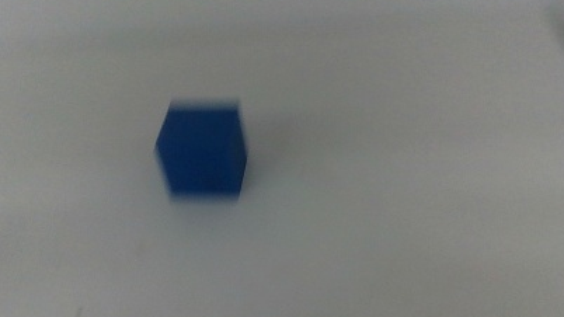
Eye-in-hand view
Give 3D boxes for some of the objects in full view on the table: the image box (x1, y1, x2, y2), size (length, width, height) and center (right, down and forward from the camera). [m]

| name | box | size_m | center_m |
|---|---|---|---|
| blue cube | [156, 102, 247, 196] | [0.054, 0.034, 0.052] | [-0.053, -0.003, 0.433] |

